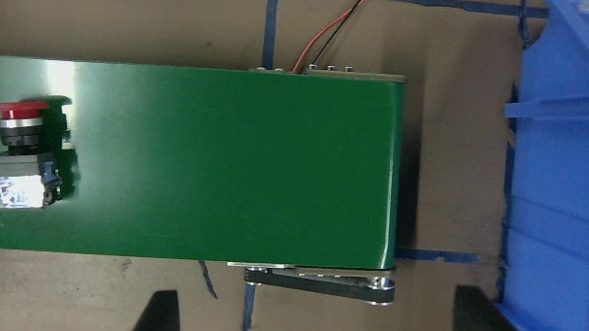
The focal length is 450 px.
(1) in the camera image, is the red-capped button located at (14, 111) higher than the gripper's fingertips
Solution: Yes.
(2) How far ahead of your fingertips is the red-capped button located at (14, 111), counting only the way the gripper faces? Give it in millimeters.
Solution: 178 millimeters forward.
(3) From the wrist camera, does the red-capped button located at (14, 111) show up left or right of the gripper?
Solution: The red-capped button located at (14, 111)? left.
